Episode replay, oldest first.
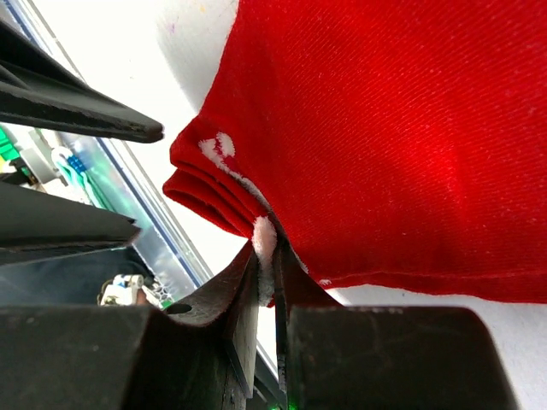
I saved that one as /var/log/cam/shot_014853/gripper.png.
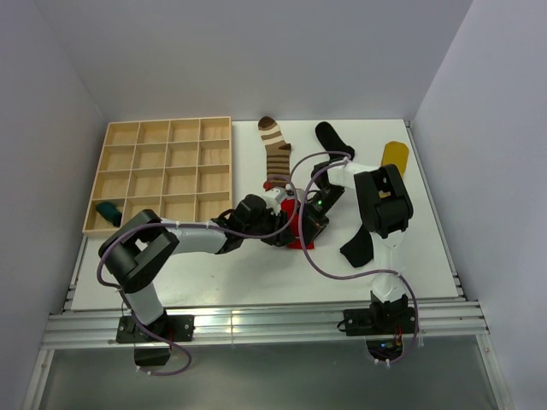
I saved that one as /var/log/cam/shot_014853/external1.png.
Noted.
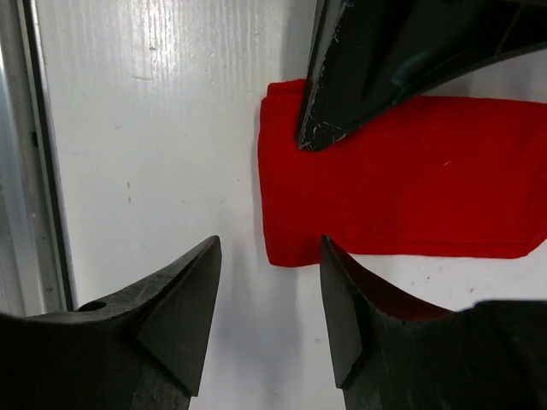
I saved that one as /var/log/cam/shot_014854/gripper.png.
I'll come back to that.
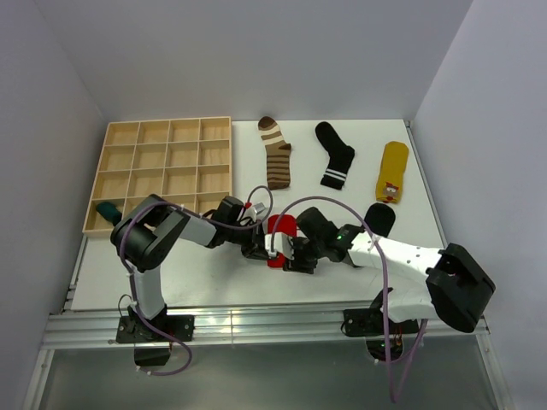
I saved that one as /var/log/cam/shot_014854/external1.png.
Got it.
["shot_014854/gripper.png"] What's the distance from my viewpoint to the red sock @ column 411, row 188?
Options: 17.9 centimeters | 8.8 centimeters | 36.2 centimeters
17.9 centimeters
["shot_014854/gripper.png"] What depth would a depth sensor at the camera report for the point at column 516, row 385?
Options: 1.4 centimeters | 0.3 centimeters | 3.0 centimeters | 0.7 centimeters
3.0 centimeters
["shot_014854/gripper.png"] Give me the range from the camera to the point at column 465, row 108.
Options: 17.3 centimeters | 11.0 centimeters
17.3 centimeters
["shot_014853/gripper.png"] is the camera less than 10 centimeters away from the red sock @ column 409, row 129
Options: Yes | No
Yes
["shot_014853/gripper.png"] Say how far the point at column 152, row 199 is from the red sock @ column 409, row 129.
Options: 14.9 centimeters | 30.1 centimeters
30.1 centimeters
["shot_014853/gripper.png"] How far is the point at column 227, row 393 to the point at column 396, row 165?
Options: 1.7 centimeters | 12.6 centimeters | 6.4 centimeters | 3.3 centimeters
6.4 centimeters
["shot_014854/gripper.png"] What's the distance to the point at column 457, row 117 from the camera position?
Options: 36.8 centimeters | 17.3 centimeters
17.3 centimeters
